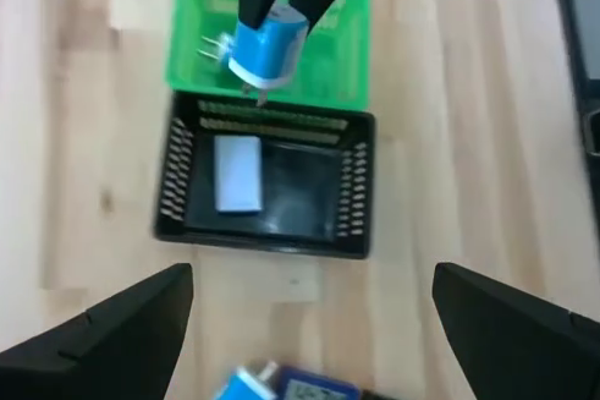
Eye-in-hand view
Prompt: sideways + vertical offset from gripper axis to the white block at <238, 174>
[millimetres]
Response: Left: 45 mm, down: 28 mm.

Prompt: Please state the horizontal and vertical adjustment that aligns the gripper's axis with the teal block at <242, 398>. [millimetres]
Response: Left: 38 mm, down: 168 mm.

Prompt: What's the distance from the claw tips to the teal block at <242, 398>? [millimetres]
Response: 210 mm.

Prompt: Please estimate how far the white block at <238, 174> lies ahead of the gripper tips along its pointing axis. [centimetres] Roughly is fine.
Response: 21 cm.

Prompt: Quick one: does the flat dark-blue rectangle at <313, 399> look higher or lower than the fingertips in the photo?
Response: Lower.

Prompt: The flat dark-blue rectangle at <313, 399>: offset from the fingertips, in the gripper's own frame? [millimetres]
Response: Right: 15 mm, down: 189 mm, forward: 140 mm.

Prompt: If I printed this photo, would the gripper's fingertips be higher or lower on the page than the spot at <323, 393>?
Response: Higher.

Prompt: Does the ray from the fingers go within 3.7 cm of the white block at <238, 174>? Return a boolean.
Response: False

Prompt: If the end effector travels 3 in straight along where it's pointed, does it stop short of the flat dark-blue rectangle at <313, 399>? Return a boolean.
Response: True

